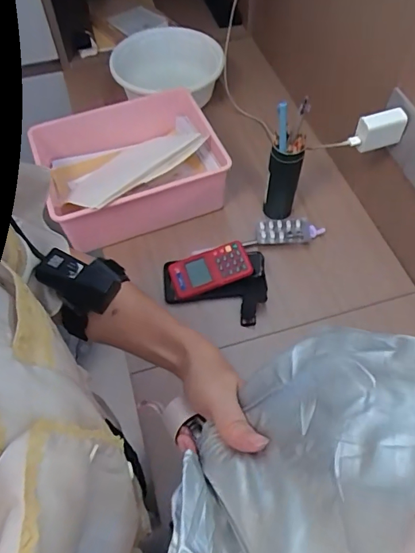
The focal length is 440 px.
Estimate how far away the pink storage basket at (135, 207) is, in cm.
80.8
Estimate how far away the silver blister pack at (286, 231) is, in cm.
78.1
